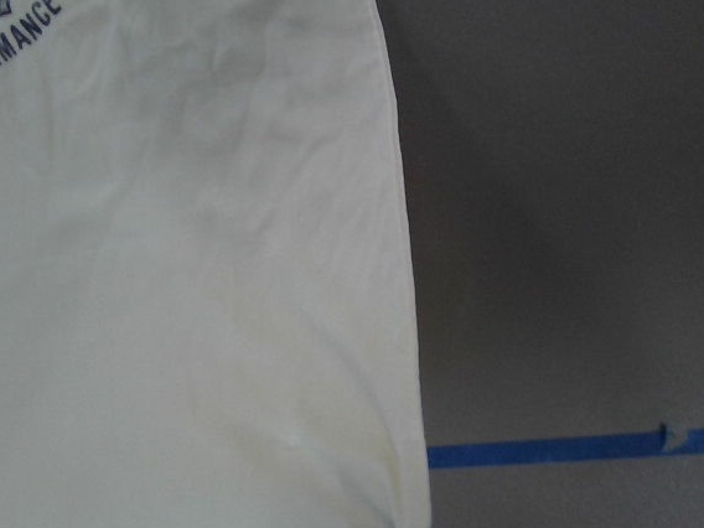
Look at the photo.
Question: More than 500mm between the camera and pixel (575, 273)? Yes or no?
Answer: no

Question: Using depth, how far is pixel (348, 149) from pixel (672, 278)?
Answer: about 129mm

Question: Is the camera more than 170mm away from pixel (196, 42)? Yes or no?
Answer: yes

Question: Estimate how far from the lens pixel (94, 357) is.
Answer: about 267mm

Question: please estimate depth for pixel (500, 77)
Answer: about 208mm

